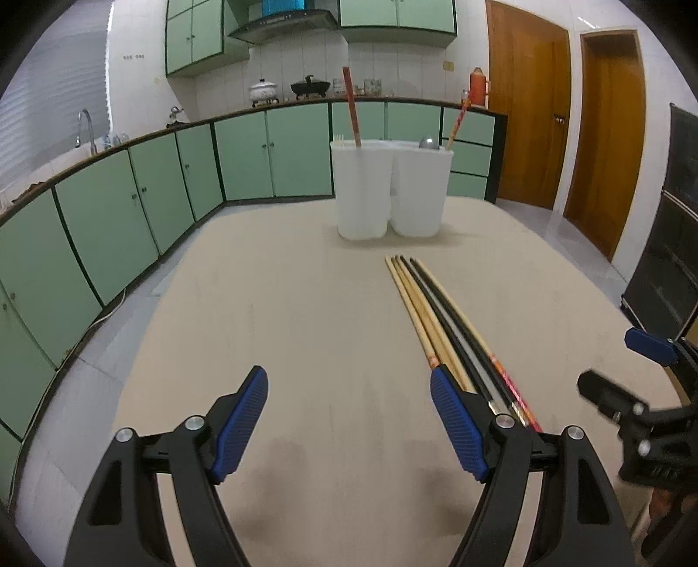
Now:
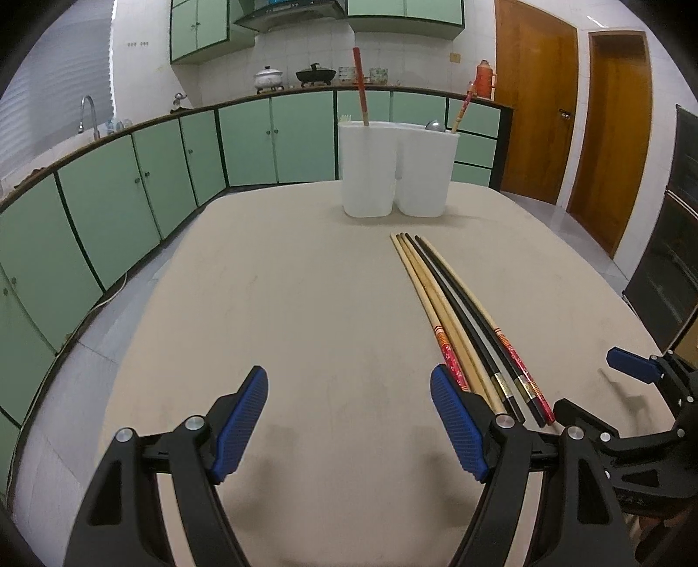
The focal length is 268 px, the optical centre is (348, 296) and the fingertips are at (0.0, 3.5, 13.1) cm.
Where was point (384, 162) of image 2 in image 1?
[378, 183]
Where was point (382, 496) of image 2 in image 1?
[381, 505]
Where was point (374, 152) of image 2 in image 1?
[368, 173]
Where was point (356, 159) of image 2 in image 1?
[350, 180]
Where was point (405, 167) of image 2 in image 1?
[399, 187]
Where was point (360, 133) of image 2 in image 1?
[352, 155]
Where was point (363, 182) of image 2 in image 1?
[357, 203]
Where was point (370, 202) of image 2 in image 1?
[365, 224]
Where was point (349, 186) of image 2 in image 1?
[343, 207]
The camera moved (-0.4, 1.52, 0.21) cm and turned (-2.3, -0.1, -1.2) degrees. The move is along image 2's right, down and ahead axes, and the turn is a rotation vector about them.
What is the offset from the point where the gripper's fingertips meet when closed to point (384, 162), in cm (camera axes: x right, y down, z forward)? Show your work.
Match in image 1: (378, 183)
Lens distortion: too large to triangulate
Depth: about 29.0 cm
Right of the camera: about 4.3 cm
Down from the camera: about -16.0 cm
From the fingertips = (right, down, depth) - fingertips = (4.3, -16.0, 29.0) - (0.0, 3.5, 13.1) = (4.3, -19.5, 15.9) cm
Between the fingers? no
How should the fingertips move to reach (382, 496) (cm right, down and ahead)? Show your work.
Match in image 1: (381, 505)
Lens distortion: too large to triangulate
Depth: about 11.1 cm
Right of the camera: about 1.8 cm
Down from the camera: about 10.4 cm
From the fingertips = (right, down, depth) - fingertips = (1.8, 10.4, 11.1) - (0.0, 3.5, 13.1) = (1.8, 6.9, -2.0) cm
Between the fingers? no
